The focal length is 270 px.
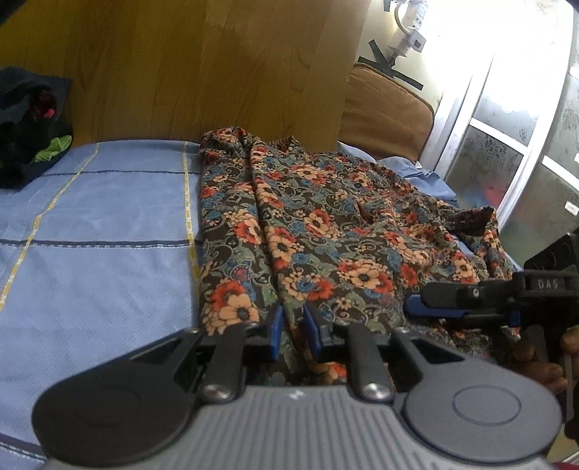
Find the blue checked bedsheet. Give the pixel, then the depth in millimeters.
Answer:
(101,224), 193 millimeters

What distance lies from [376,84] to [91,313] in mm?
615

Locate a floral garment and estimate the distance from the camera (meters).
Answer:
(318, 231), 0.247 meters

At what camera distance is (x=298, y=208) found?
0.262 metres

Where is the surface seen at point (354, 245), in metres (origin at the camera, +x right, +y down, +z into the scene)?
(0.054, 0.002, 0.239)

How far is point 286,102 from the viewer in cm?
45.5

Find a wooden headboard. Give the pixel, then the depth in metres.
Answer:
(203, 65), 0.348 metres

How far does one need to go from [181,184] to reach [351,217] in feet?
0.649

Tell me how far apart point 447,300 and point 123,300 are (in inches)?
8.40

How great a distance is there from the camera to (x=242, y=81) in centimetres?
39.7

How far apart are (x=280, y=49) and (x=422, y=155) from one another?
525mm

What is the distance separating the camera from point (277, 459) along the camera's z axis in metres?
0.039

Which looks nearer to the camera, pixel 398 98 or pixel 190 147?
pixel 190 147

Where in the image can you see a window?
[507, 144]

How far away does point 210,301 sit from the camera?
15.0cm

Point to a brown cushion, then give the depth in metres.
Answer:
[387,112], 0.551 metres

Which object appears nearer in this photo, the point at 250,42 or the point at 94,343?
the point at 94,343

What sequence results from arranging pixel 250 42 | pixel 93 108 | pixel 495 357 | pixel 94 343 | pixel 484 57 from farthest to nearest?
pixel 484 57 > pixel 250 42 > pixel 93 108 > pixel 495 357 > pixel 94 343

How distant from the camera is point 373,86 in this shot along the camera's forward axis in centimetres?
49.4

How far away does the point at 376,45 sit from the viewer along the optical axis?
0.444 m

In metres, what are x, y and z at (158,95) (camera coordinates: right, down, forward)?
(-0.219, -0.238, 0.346)

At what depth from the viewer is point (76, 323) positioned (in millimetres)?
117
